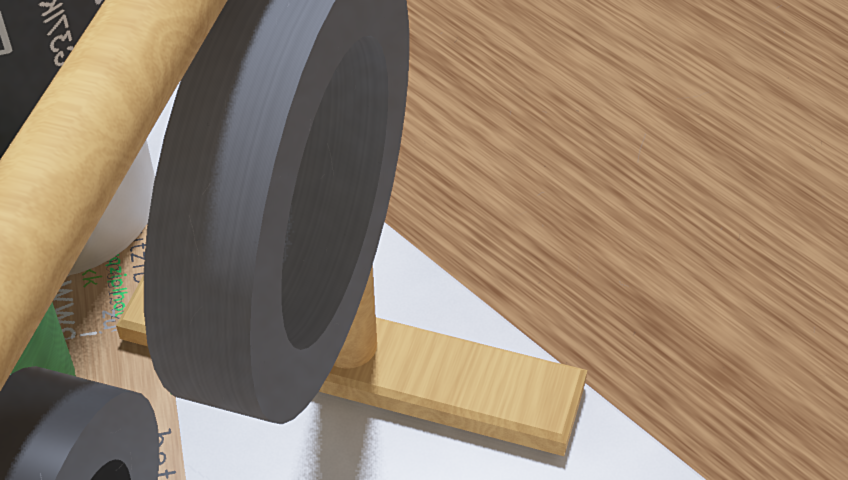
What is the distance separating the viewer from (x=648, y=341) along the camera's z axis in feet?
4.37

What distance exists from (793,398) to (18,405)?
1120mm

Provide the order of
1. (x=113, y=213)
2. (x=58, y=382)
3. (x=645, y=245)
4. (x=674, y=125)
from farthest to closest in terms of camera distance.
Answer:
(x=674, y=125) → (x=645, y=245) → (x=113, y=213) → (x=58, y=382)

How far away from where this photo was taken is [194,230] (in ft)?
0.99

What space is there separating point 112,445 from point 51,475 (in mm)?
22

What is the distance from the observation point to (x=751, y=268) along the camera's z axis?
1384 mm

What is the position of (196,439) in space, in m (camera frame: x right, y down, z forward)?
(-0.076, 0.067, 0.496)

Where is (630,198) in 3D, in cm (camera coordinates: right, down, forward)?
(20.0, -4.0, 143.8)

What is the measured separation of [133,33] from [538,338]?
1.09 meters

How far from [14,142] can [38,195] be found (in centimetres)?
1.5

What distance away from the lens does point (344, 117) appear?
1.264ft

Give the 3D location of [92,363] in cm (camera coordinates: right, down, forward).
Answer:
(-11.5, 4.3, 51.5)

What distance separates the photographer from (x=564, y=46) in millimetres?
1571

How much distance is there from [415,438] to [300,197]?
0.435 ft

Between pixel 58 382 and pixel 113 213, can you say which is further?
pixel 113 213

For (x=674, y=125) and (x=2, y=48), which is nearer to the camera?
(x=2, y=48)

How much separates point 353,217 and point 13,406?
0.15 meters

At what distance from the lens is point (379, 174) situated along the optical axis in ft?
1.27

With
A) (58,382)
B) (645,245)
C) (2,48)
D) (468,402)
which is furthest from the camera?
(645,245)

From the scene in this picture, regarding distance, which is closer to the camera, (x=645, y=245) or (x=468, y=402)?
(x=468, y=402)

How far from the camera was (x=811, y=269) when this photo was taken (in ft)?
4.54

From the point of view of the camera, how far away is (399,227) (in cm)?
141.7

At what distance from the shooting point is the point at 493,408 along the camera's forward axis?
0.49 meters
